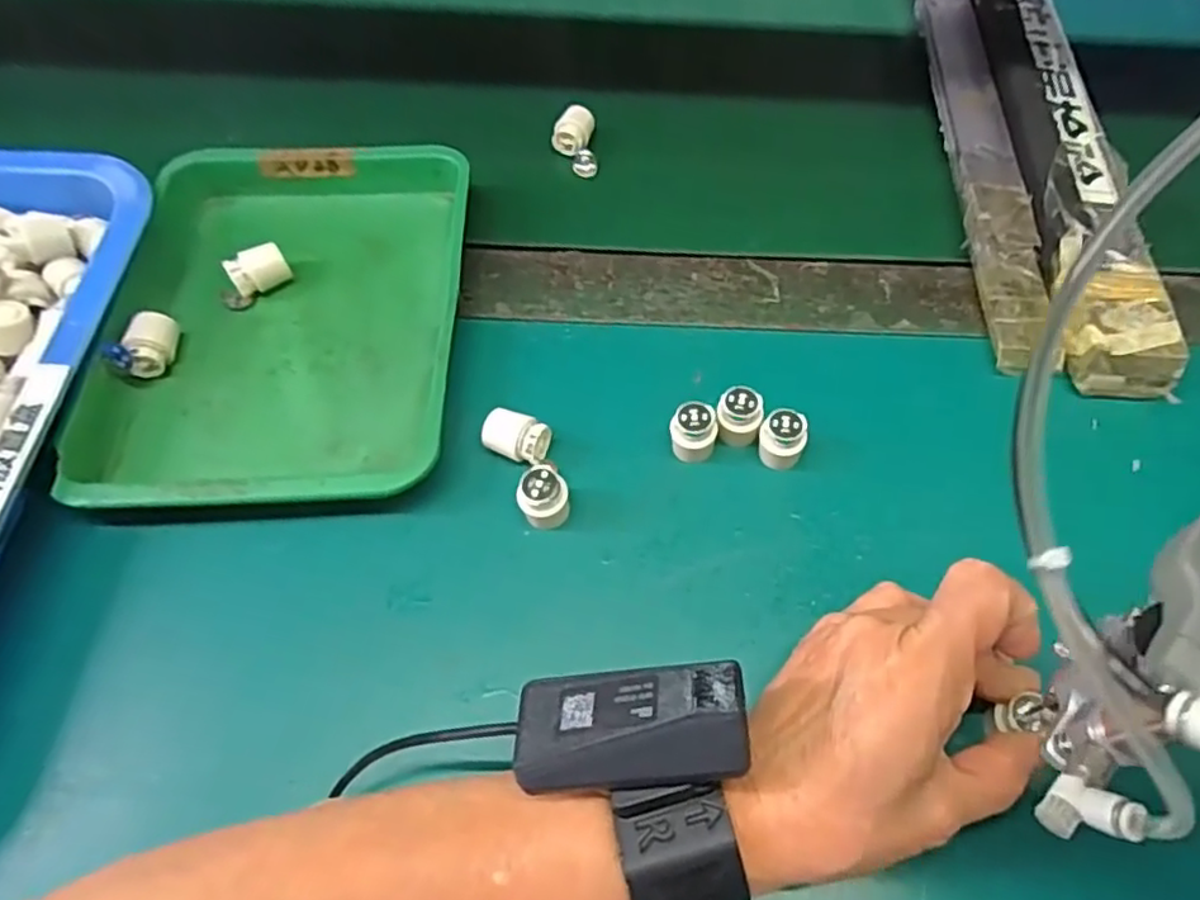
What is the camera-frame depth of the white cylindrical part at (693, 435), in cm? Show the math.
Opposite edges: (694, 400), (694, 462)
Real size parallel to the image plane ~ 2.9 cm
Size in pixels = 462 - 400 = 62 px
Focal length ~ 750 px
Distance from the camera = focal length * real size / size in pixels = 750 * 2.9 / 62 = 35.1 cm
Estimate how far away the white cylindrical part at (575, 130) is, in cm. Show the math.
Opposite edges: (571, 104), (571, 157)
Real size parallel to the image plane ~ 3.4 cm
Size in pixels = 157 - 104 = 53 px
Distance from the camera = focal length * real size / size in pixels = 750 * 3.4 / 53 = 48.1 cm
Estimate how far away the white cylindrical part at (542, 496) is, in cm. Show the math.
Opposite edges: (543, 463), (543, 529)
Real size parallel to the image plane ~ 2.9 cm
Size in pixels = 529 - 463 = 66 px
Distance from the camera = focal length * real size / size in pixels = 750 * 2.9 / 66 = 33.0 cm
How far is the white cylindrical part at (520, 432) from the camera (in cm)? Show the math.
Opposite edges: (481, 426), (550, 446)
Real size parallel to the image plane ~ 3.3 cm
Size in pixels = sqrt((550 - 481)**2 + (446 - 426)**2) = 72 px
Distance from the camera = focal length * real size / size in pixels = 750 * 3.3 / 72 = 34.4 cm
